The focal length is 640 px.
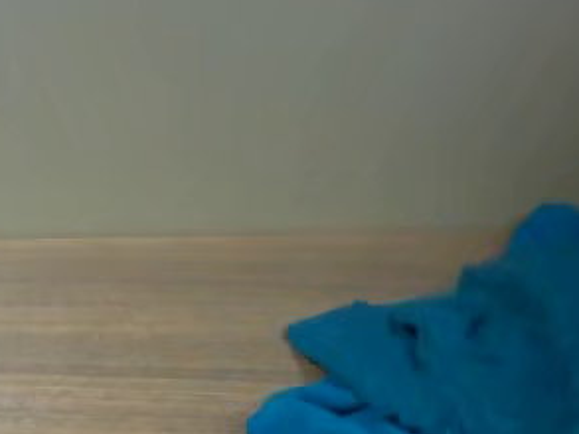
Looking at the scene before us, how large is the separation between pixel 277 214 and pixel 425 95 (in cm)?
16.6

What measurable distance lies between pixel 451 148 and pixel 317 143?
0.385 ft

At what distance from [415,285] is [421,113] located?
6.09 inches

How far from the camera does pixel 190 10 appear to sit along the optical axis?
0.541 metres

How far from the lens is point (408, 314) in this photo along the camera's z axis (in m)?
0.455

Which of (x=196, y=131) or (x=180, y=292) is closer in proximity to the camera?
(x=180, y=292)

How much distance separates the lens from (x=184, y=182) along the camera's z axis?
606 mm

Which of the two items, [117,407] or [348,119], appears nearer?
[117,407]

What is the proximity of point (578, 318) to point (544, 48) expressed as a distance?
248 mm

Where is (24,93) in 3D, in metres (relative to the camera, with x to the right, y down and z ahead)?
(-0.241, -0.114, 0.558)

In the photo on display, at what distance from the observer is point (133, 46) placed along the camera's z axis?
54.9cm

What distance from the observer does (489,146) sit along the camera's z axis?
0.613 m

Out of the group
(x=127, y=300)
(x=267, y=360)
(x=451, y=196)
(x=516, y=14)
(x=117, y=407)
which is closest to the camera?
(x=117, y=407)

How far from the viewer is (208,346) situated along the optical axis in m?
0.451

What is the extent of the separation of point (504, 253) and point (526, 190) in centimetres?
9.7

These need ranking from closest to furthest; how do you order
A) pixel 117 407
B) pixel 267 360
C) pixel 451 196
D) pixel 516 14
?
pixel 117 407 < pixel 267 360 < pixel 516 14 < pixel 451 196

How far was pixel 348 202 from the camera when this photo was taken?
627mm

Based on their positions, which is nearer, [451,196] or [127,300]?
[127,300]

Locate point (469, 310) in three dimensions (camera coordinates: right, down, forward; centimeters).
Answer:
(11.8, 6.4, 46.4)

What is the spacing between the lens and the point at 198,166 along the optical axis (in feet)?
1.970

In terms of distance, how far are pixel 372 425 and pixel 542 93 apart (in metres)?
0.363

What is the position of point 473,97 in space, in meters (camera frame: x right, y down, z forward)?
(0.151, -0.101, 0.593)

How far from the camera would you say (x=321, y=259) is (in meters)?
0.580
